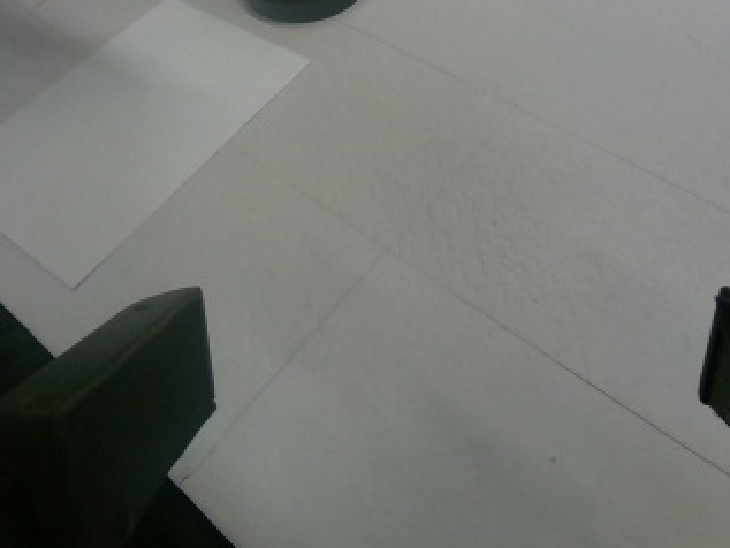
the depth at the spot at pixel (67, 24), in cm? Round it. Roughly 29 centimeters.
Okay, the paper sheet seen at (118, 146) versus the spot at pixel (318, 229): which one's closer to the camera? The spot at pixel (318, 229) is in front.
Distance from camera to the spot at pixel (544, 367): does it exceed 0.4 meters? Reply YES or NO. NO
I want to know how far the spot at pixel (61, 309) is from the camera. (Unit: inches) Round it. Roughly 8 inches from the viewpoint.
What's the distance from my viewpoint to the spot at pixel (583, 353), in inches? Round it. The spot at pixel (583, 353) sits about 7 inches away.
